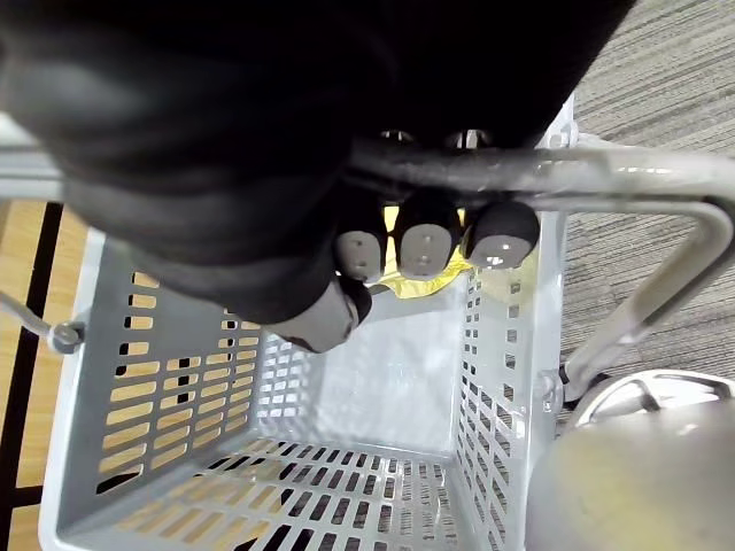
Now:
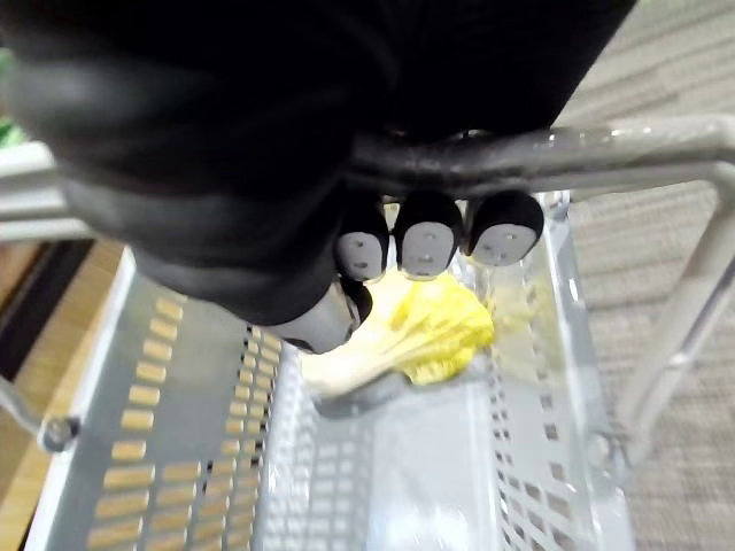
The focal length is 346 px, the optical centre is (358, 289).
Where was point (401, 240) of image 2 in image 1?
on the gripper
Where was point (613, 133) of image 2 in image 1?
moved
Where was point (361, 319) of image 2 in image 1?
on the gripper
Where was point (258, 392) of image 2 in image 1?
hidden
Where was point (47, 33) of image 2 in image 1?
on the gripper
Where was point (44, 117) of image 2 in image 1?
on the gripper
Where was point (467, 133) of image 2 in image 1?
on the gripper
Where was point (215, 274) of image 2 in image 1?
on the gripper
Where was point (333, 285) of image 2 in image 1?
on the gripper
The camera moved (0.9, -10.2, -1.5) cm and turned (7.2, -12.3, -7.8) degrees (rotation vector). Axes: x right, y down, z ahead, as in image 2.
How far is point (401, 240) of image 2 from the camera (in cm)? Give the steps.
In image 1: it moves with the camera, so can't triangulate
Estimated depth ≈ 8.5 cm
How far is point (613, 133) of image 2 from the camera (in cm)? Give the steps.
In image 1: it moved, so can't triangulate
Estimated depth ≈ 7.0 cm
